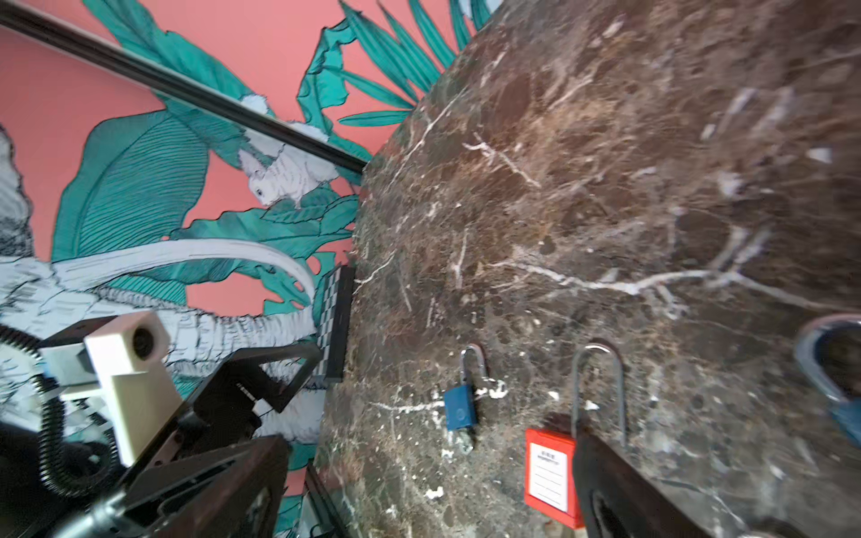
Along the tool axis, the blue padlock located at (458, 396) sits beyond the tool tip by fifteen centimetres.
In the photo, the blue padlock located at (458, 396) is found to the right of the gripper.
